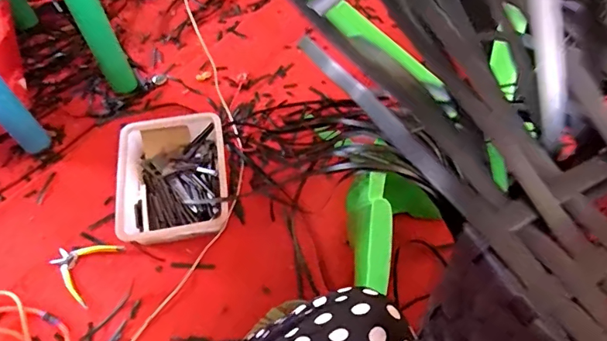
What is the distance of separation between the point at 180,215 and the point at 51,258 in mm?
265

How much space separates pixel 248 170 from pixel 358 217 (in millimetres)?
370

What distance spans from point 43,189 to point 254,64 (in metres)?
0.567

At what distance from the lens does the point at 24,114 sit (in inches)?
40.49

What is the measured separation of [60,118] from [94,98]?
0.098 meters

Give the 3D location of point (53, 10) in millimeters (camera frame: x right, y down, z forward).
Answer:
(-695, -444, 1325)

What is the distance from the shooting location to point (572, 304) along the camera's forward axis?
0.151 metres

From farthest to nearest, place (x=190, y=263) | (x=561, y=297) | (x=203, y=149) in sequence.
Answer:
(x=203, y=149) → (x=190, y=263) → (x=561, y=297)

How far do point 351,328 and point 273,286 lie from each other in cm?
50.8

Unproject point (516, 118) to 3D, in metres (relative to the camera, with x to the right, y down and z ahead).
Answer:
(0.082, -0.020, 0.184)

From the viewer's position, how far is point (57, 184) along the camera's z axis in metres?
1.037

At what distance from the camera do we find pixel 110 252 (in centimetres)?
94.8

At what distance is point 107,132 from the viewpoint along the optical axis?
3.645 ft

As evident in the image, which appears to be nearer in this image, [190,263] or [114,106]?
[190,263]

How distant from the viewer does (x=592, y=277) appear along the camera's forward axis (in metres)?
0.156

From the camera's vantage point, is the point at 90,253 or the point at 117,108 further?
the point at 117,108

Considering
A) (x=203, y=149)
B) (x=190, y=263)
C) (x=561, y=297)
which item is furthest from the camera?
(x=203, y=149)

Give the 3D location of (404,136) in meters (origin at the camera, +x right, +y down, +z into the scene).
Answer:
(0.045, -0.015, 0.213)

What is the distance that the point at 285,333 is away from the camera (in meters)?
0.460

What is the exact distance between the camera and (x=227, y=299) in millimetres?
904

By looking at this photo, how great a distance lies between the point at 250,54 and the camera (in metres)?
1.240

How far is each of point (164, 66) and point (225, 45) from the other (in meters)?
0.172

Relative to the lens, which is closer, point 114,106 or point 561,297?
point 561,297
